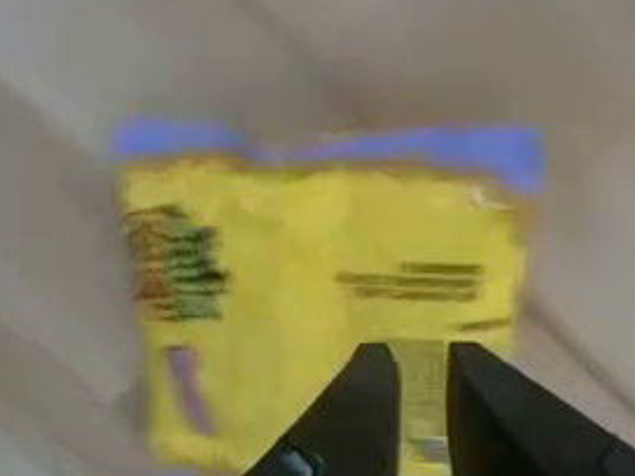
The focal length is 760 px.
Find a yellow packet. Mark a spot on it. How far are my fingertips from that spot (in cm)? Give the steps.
Where the fingertips would meet: at (438, 383), depth ≈ 10.9 cm
Yellow packet: at (330, 246), depth ≈ 13.8 cm
Forward = object depth - fingertip depth = 13.8 - 10.9 = 2.9 cm
Right of the fingertips ≈ -1.7 cm
Down from the fingertips ≈ -2.0 cm
Distance = √(forward² + right² + down²) = √(2.9² + (-1.7)² + (-2.0)²) = 3.9 cm
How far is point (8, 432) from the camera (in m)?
0.176
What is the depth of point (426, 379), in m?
0.143
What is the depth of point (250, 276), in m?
0.143
